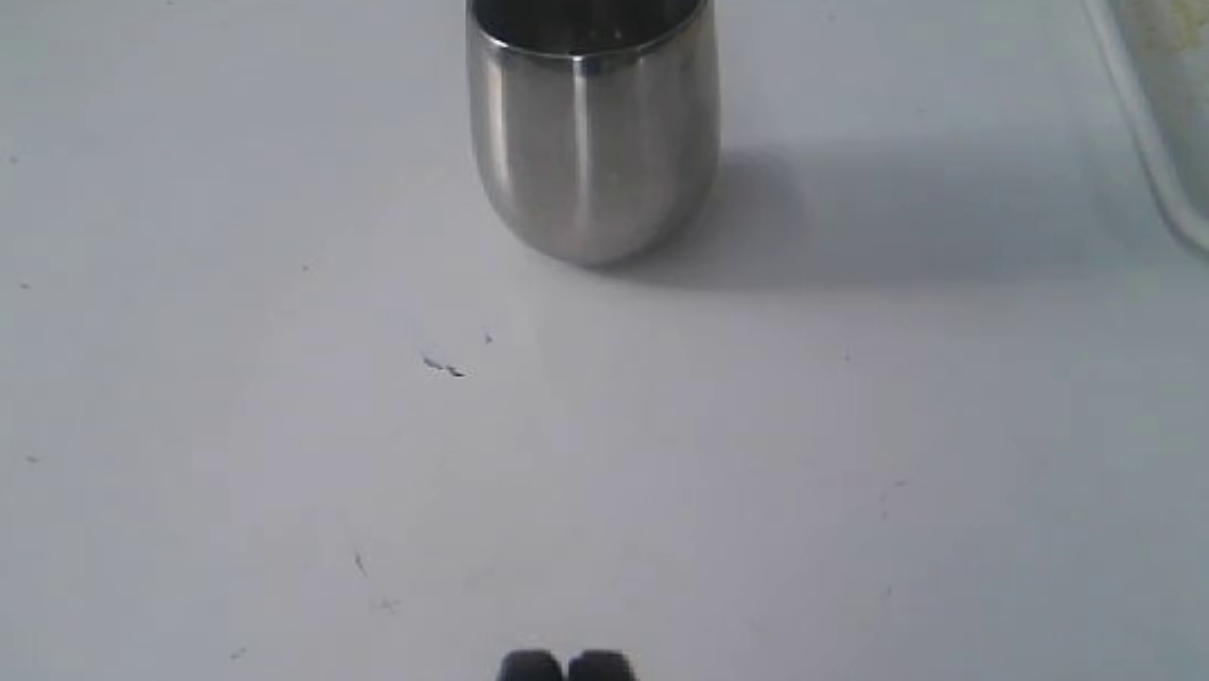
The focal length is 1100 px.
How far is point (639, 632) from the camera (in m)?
0.253
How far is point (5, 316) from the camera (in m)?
0.355
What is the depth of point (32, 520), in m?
0.293
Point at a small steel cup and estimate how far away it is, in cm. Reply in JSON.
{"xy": [592, 68], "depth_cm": 28.4}
